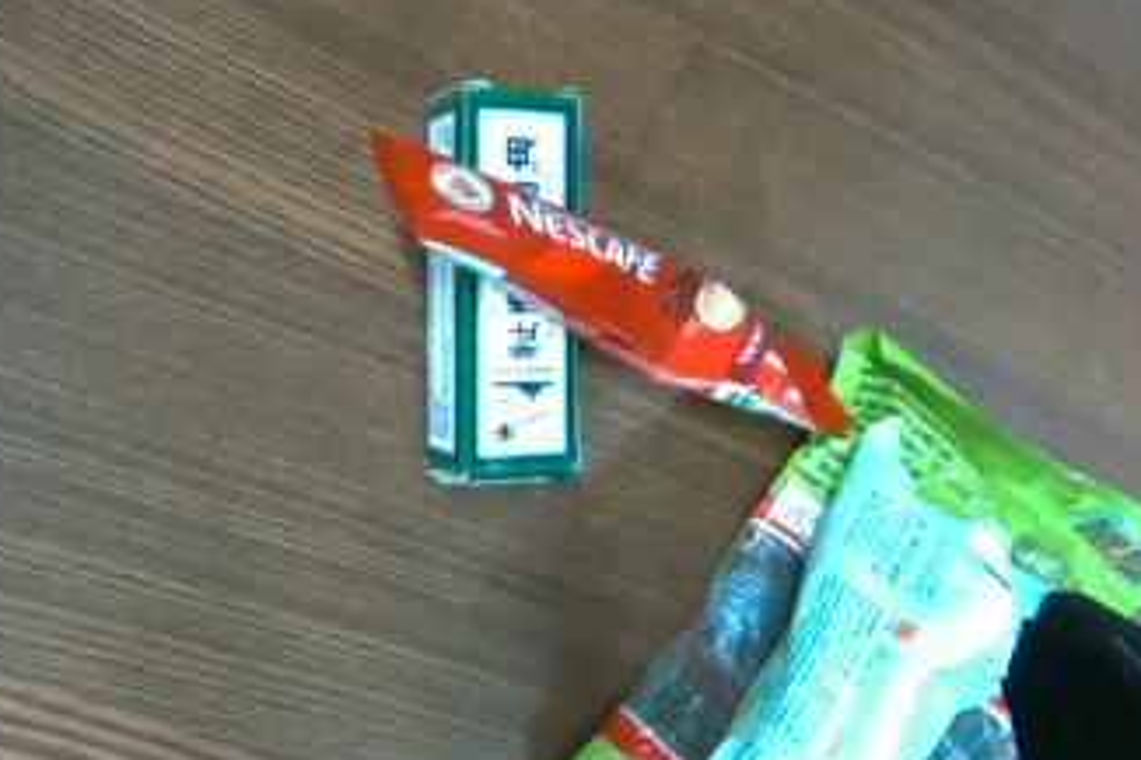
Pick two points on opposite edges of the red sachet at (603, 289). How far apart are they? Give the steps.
Real size ≈ 2.6 cm
Endpoints: (578, 335), (630, 244)
Size in pixels = √((630 − 578)² + (335 − 244)²) = 105 px
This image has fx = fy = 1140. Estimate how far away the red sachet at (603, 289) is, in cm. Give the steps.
Distance from the camera = focal length × real size ÷ size in pixels = 1140 × 2.6 ÷ 105 = 28.2 cm
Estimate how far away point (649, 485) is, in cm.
31.6
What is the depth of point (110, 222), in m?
0.271
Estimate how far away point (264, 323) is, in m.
0.283
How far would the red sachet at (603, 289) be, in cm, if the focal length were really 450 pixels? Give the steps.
Distance from the camera = focal length × real size ÷ size in pixels = 450 × 2.6 ÷ 105 = 11.1 cm
